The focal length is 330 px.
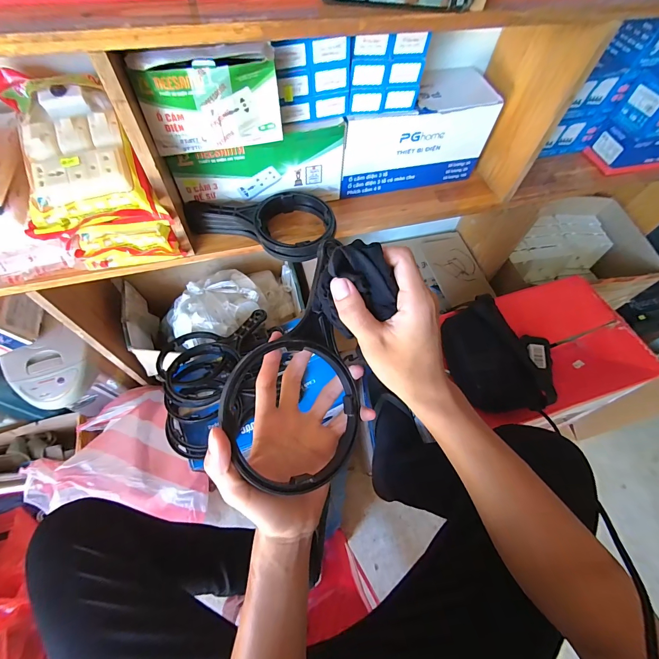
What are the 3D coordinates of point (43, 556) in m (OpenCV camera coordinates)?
(-0.396, 0.314, 0.462)

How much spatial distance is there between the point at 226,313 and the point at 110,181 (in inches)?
13.96

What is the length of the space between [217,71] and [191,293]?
0.468 metres

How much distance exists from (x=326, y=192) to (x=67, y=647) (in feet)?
2.459

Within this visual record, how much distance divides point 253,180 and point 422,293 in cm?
42.4

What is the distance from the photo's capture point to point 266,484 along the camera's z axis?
0.876ft

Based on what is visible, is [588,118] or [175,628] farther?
[588,118]

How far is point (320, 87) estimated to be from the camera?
1.562 feet

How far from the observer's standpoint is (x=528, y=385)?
531 mm

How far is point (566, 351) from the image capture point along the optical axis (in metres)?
0.608

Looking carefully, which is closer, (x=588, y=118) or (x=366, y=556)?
(x=588, y=118)

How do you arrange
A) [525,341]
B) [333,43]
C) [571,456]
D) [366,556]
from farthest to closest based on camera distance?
[366,556]
[525,341]
[333,43]
[571,456]

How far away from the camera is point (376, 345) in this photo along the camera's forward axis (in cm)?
27.2

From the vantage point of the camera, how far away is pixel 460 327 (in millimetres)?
584

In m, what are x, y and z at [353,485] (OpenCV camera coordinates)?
(0.075, 0.482, 1.033)

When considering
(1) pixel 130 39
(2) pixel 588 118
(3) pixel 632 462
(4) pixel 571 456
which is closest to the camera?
(1) pixel 130 39

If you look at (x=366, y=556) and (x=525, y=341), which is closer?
(x=525, y=341)

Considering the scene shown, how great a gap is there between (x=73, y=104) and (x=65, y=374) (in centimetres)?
53.2

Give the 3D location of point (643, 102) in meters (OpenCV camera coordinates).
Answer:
(0.606, -0.437, 0.643)

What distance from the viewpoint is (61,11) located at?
0.320 meters

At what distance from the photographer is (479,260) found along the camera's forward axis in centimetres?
94.8

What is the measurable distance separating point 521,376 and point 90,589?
68.6 cm

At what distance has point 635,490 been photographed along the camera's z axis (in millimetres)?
1060
